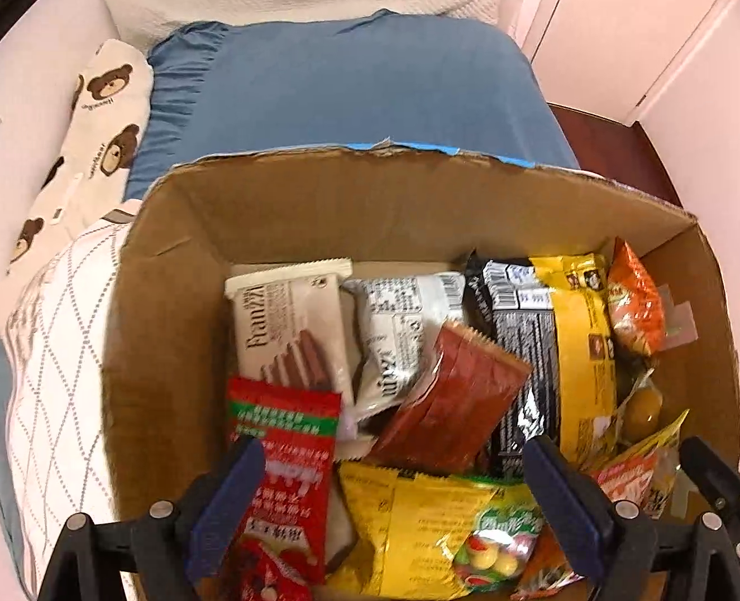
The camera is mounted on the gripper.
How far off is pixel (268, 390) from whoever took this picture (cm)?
approx. 16.1 centimetres

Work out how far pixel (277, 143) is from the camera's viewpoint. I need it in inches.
approx. 28.8 inches

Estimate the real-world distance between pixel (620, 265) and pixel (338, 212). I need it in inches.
approx. 7.4 inches

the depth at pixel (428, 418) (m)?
approx. 0.167 metres

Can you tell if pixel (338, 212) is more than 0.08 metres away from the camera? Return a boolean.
true

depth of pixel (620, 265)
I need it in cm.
approx. 19.0 centimetres

